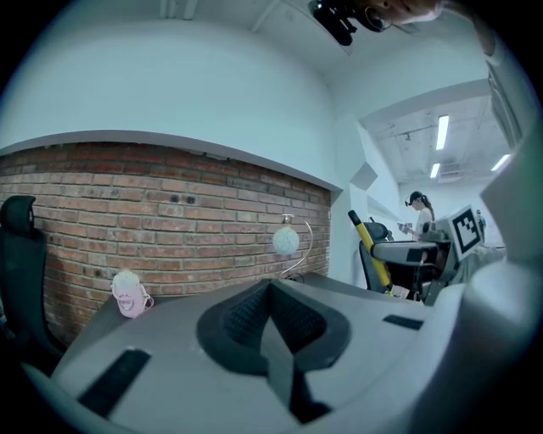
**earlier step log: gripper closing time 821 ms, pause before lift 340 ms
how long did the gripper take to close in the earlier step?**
821 ms

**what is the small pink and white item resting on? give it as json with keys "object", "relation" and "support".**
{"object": "small pink and white item", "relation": "on", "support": "pale work surface"}

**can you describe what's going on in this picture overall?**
it's a wide fisheye view of a pale work surface with a dark gripper in the foreground and a brick wall behind it. a small pink and white item and a pale round object hanging from a curved stand are on the far side. off to the right there's an open room with ceiling lights and someone standing in the background.

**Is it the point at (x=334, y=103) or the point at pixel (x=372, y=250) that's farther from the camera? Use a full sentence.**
Of the point at (x=334, y=103) and the point at pixel (x=372, y=250), the camera is farther from the point at (x=334, y=103).

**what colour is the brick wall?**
it's mostly reddish brown.

